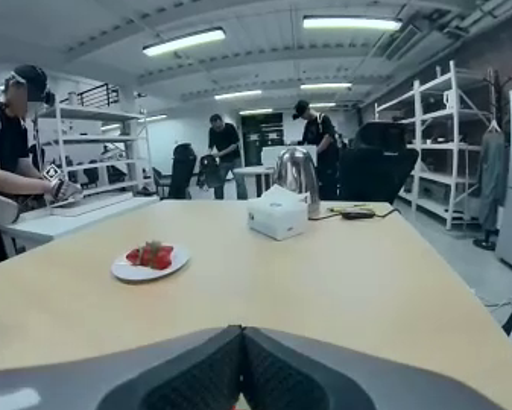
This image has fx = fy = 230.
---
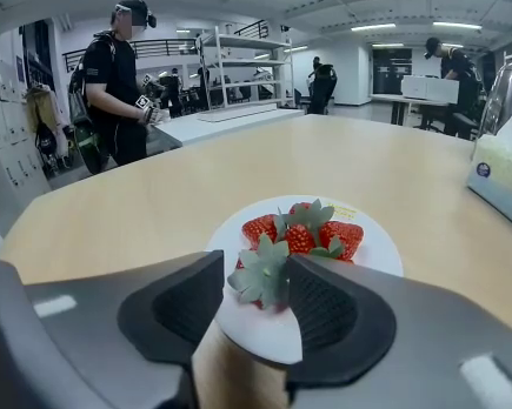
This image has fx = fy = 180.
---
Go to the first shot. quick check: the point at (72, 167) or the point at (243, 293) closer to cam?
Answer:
Between the point at (243, 293) and the point at (72, 167), the nearer to the camera turns out to be the point at (243, 293).
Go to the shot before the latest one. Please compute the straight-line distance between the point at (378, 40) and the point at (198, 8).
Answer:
Between the point at (378, 40) and the point at (198, 8), the distance is 2.80 metres.
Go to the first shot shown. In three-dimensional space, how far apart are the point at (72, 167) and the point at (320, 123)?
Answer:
In the real scene, the point at (72, 167) and the point at (320, 123) are separated by 3.11 metres, point to point.
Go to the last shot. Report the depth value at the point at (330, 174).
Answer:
The distance between the lens and the point at (330, 174) is 0.25 metres.
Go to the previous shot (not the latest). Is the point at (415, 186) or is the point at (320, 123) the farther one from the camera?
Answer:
Seen from the camera, of the point at (415, 186) and the point at (320, 123) the further one is the point at (415, 186).
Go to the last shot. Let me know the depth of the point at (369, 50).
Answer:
The camera is separated from the point at (369, 50) by 3.46 metres.
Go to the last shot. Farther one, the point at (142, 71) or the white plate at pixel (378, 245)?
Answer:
Between the point at (142, 71) and the white plate at pixel (378, 245), the more distant from the lens is the point at (142, 71).
